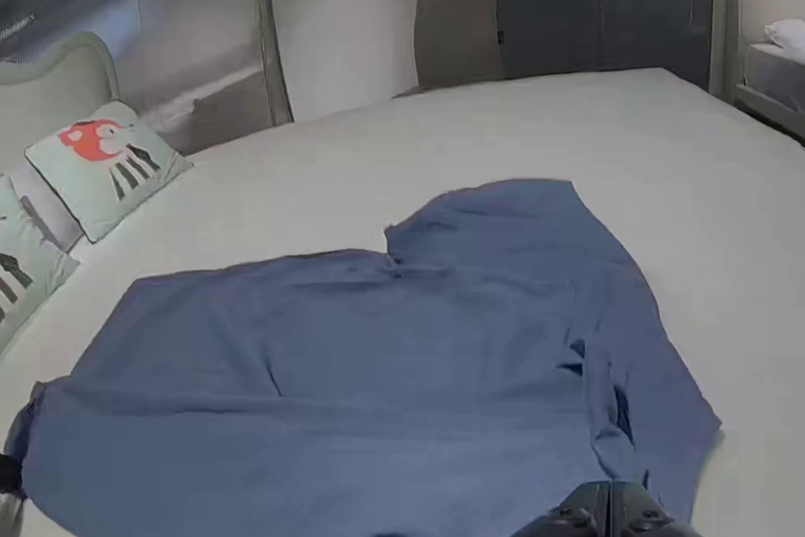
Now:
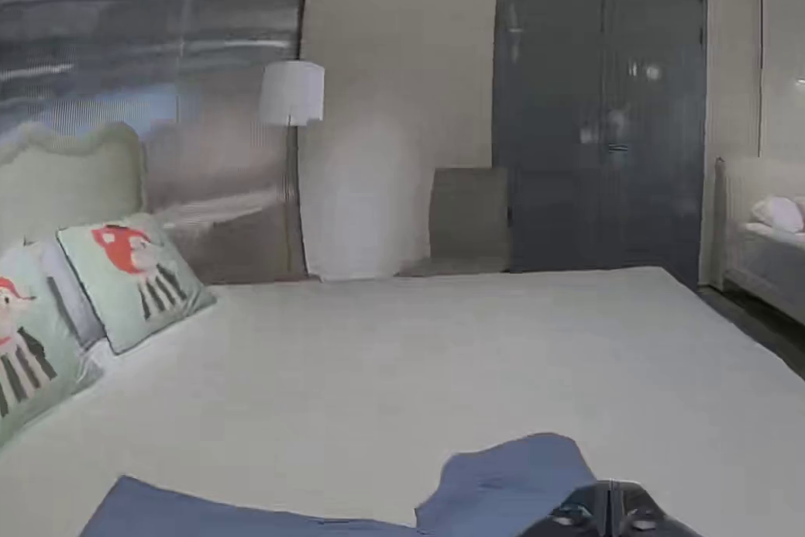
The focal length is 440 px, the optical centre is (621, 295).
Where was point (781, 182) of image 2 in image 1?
[797, 5]
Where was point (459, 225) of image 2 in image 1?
[446, 46]
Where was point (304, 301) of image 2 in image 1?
[280, 142]
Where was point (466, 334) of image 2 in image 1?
[445, 133]
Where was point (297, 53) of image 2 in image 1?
out of view
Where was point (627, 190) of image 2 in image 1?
[630, 12]
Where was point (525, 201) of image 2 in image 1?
[520, 28]
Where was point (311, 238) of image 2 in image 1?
[295, 92]
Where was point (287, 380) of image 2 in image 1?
[250, 206]
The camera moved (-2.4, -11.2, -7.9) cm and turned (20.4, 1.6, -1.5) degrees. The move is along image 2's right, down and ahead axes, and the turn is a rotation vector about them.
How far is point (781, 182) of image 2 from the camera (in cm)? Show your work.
In image 1: (797, 5)
Lens distortion: too large to triangulate
Depth ≈ 291.7 cm
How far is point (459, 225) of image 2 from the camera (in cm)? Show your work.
In image 1: (446, 46)
Lens distortion: too large to triangulate
Depth ≈ 191.5 cm
